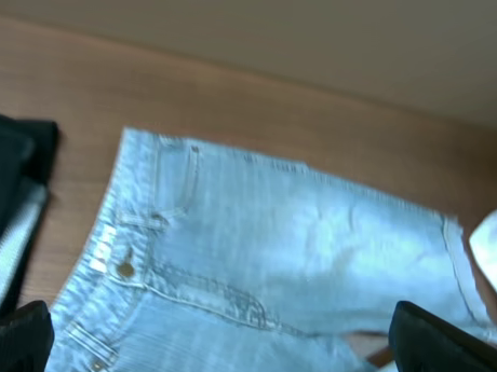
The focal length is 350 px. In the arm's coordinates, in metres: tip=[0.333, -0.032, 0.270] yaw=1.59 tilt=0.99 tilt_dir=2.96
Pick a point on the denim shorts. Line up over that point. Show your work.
Denim shorts: pixel (253, 258)
Where the gripper would land: (135, 365)
Gap right in the image ≈ 0.125 m
Gap up in the image ≈ 0.122 m
Image right, in the arm's axes = (cos(yaw), sin(yaw)) = (cos(1.59), sin(1.59)) = (-0.019, 1.000)
Image up, in the arm's axes = (-sin(yaw), cos(yaw)) = (-1.000, -0.019)
Move = gap right * image right + gap up * image up = 0.125 * (-0.019, 1.000) + 0.122 * (-1.000, -0.019) = (-0.124, 0.123) m
Target = tip + move = (0.333, -0.032) + (-0.124, 0.123) = (0.209, 0.091) m
Length of the move = sqrt((-0.124)^2 + 0.123^2) = 0.175 m
Lined up before the move (within 0.02 m)? 0.175 >= 0.02, so no
